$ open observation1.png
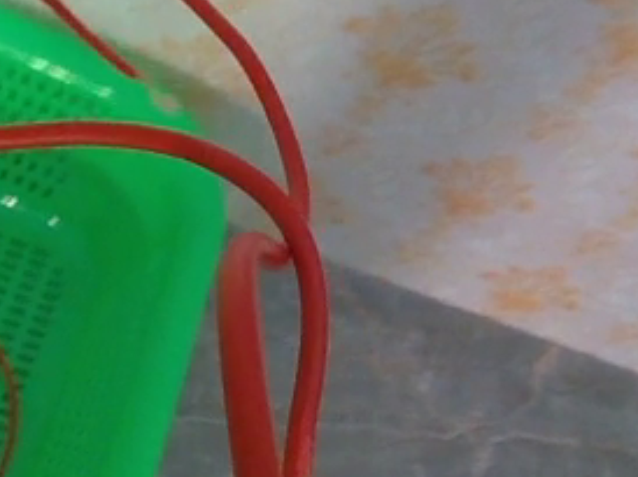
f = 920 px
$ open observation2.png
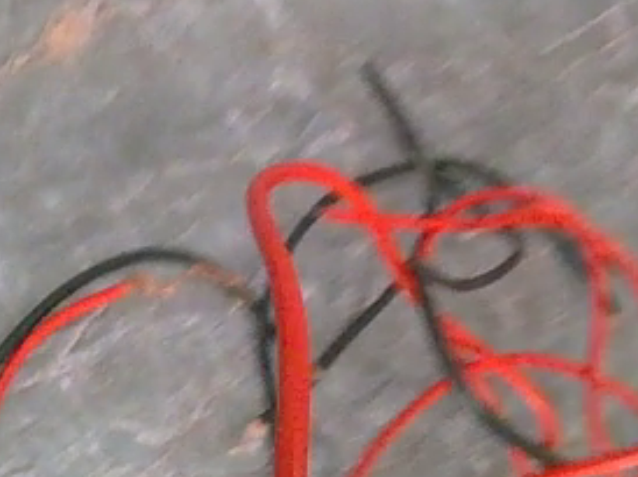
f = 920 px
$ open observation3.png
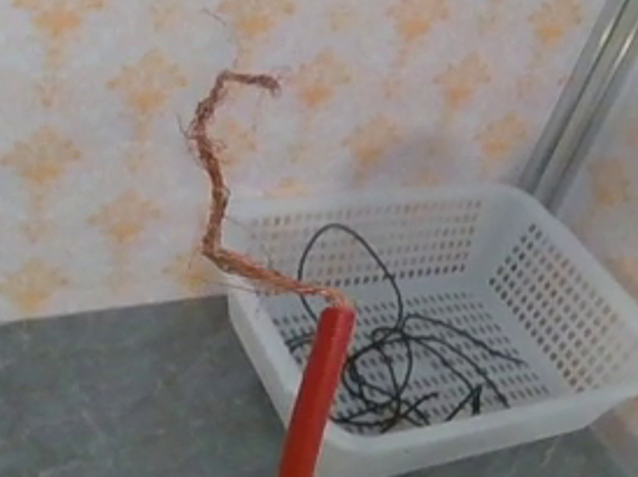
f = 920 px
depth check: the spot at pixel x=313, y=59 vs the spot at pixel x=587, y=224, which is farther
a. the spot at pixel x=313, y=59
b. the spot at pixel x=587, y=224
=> b. the spot at pixel x=587, y=224
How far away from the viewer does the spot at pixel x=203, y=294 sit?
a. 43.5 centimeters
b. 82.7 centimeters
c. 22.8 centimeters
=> b. 82.7 centimeters
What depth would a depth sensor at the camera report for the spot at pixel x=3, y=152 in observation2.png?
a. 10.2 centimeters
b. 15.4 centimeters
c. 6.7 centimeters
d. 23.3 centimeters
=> d. 23.3 centimeters
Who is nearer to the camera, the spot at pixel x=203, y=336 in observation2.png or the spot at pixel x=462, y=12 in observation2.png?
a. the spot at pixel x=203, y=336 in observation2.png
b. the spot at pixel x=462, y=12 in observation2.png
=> a. the spot at pixel x=203, y=336 in observation2.png
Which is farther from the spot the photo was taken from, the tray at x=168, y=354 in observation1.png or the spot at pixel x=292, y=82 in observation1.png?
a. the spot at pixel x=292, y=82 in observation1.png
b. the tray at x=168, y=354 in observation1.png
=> a. the spot at pixel x=292, y=82 in observation1.png
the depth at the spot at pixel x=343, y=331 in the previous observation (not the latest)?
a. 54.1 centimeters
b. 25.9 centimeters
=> b. 25.9 centimeters
